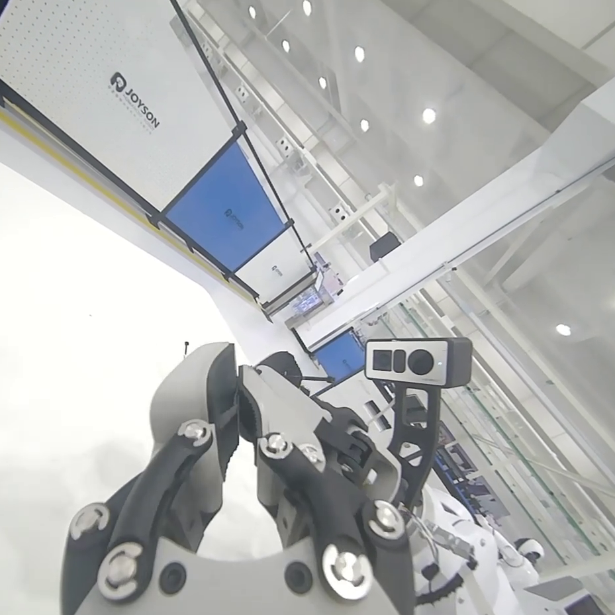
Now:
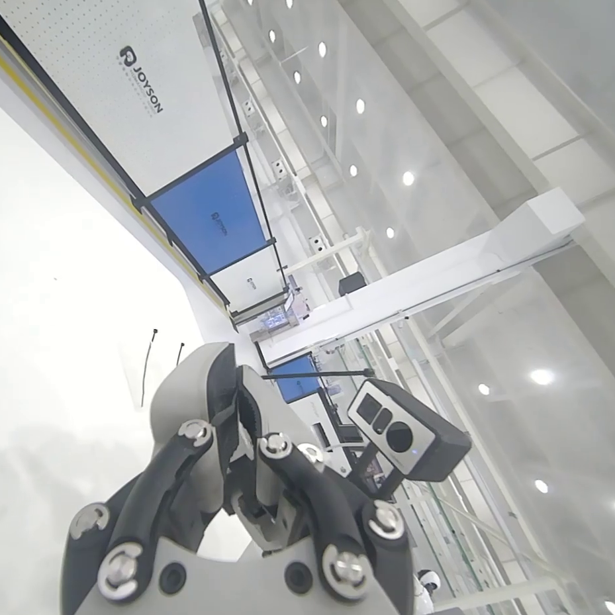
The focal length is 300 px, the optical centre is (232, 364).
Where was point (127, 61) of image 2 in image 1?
[118, 87]
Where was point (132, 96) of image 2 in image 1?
[129, 119]
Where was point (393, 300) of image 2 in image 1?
[435, 253]
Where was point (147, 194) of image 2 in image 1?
[161, 209]
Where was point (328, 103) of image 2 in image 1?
[323, 62]
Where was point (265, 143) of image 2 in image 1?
[265, 125]
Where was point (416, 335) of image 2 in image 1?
[469, 286]
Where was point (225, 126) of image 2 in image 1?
[221, 119]
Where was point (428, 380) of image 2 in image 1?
[492, 332]
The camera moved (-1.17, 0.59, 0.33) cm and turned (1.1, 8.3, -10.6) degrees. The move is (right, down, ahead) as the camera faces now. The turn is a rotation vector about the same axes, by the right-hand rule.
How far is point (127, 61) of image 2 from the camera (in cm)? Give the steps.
Match in image 1: (118, 87)
Lens distortion: too large to triangulate
Estimated depth ≈ 148.8 cm
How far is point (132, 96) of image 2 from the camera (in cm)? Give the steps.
Match in image 1: (129, 119)
Lens distortion: small
With the camera's turn undone = (129, 119) rotated by (-1.1, -8.3, 10.6) degrees = (129, 97)
Parallax in x = 129 - 132 = -3 px, too small to triangulate
Estimated depth ≈ 164.0 cm
